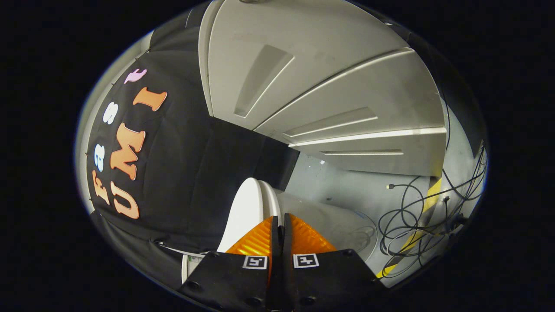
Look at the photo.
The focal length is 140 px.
Question: distance from camera to the spot at <277, 160>, in centimeters? Number only.
Answer: 107.1

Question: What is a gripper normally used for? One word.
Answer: Grasping

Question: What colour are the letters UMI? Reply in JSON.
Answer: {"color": "orange"}

Question: Is it more than 79 centimetres from the camera to point <377, 180>? Reply YES or NO.
Answer: NO

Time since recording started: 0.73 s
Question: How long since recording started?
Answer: 0.73 s

Question: distance camera point <184, 197>
In centimeters, please. Number only.
Answer: 78.6

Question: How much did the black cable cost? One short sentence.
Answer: The photo can't tell us what the cable cost.

Question: Ranking point <320, 248> and point <207, 167> by distance from the camera, which comes out farther?
Answer: point <207, 167>

